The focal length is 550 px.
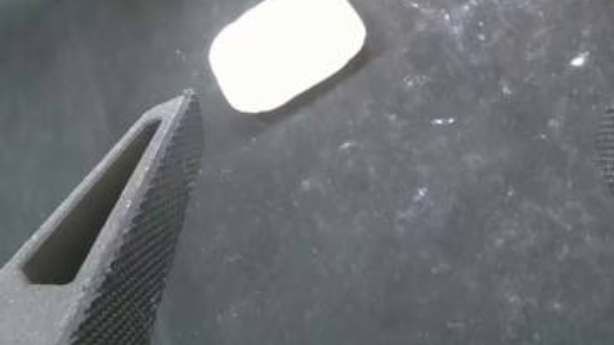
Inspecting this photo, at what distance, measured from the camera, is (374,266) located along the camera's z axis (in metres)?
0.250

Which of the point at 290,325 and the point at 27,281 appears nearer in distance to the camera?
the point at 27,281

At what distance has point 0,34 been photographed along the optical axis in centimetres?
45.6

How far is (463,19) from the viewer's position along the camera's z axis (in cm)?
29.4

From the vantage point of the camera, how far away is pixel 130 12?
40.8 cm

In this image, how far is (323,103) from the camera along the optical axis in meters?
0.303

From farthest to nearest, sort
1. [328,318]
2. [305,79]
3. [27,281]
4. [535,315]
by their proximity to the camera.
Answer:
[305,79] > [328,318] > [535,315] > [27,281]

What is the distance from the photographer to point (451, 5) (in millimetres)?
301

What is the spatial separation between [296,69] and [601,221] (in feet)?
0.572

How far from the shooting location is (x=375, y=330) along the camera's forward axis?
23.6cm

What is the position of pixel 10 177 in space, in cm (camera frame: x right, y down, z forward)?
(-18.9, 0.3, 37.0)

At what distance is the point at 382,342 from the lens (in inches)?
9.18

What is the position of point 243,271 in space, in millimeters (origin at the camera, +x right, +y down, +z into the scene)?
(-30, 48, 274)

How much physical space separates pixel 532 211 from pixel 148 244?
182mm

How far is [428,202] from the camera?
0.253 m

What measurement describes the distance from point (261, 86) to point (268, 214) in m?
0.075

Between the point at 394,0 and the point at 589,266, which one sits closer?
the point at 589,266

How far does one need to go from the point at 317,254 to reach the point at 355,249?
0.019 metres

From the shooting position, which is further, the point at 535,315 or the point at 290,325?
the point at 290,325

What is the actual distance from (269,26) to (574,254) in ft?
0.684

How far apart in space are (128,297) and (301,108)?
0.727 ft

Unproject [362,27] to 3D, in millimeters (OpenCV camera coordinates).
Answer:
(32, -83, 309)

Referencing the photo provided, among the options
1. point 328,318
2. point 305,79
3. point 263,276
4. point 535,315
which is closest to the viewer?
point 535,315
